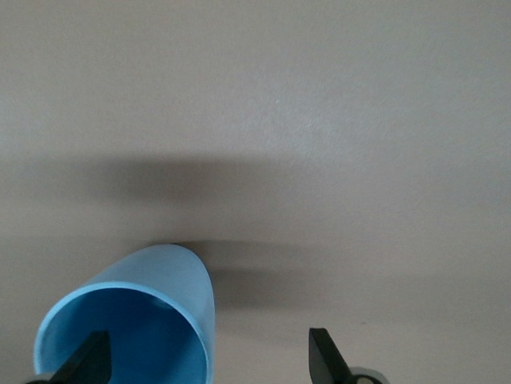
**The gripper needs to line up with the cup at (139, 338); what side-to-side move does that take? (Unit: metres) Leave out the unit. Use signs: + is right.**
-0.05

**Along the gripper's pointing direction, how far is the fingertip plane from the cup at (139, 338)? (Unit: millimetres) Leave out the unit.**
49

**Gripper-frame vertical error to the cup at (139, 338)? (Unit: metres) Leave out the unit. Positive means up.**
-0.03

